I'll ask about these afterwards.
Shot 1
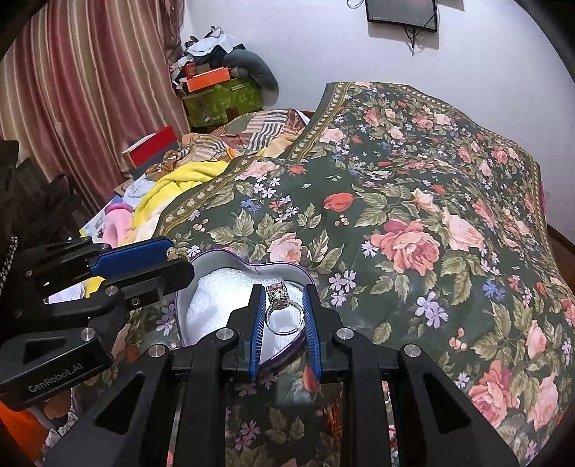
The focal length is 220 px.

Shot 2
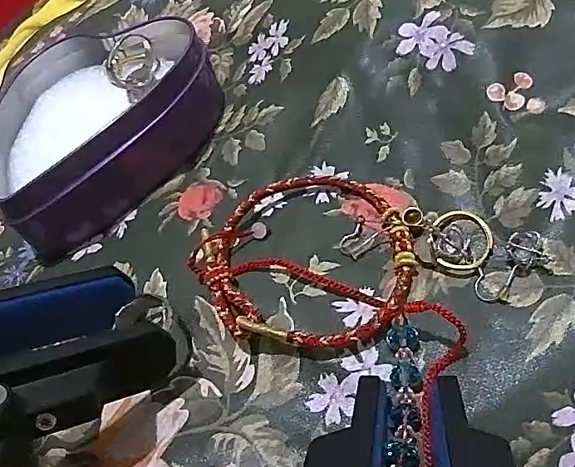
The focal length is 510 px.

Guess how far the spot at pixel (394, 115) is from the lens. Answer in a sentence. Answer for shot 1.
That's 467 millimetres.
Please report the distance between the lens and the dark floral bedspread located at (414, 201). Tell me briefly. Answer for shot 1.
Approximately 193 millimetres.
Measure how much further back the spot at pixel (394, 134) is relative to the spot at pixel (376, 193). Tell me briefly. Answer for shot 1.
Roughly 246 millimetres.
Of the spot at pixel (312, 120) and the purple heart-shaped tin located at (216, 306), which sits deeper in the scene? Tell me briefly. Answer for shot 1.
The spot at pixel (312, 120), I'd say.
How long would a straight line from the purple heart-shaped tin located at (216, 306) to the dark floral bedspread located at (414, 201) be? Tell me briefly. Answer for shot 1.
Roughly 204 millimetres in a straight line.
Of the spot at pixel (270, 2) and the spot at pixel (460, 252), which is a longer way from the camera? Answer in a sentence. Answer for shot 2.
My answer is the spot at pixel (270, 2).
